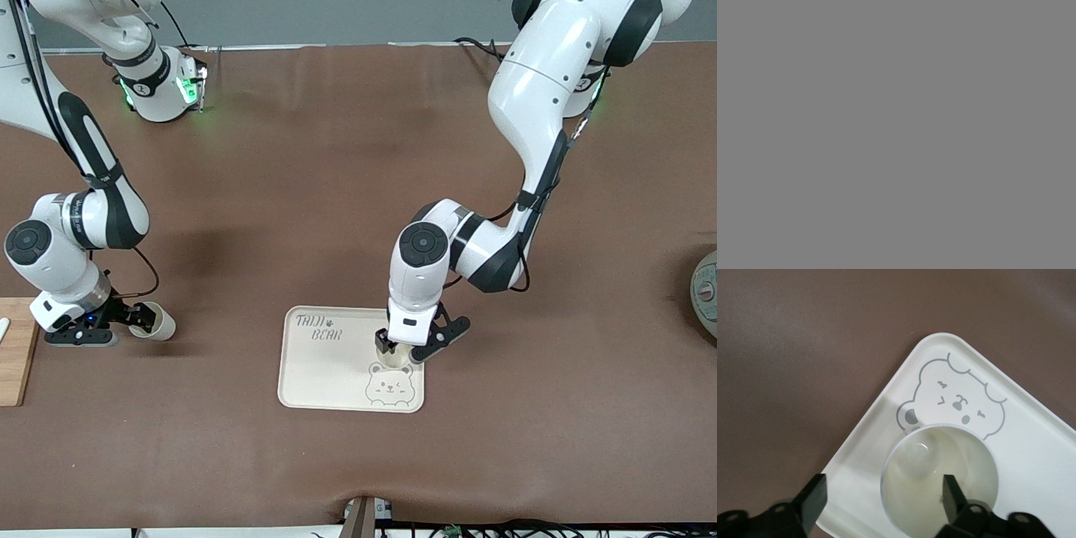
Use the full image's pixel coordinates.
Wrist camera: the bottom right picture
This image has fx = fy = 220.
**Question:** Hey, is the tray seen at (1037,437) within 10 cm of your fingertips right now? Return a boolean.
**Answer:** False

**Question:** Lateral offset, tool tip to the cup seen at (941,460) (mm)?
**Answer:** 50 mm right

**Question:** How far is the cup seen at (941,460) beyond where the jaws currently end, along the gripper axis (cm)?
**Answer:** 3.6 cm

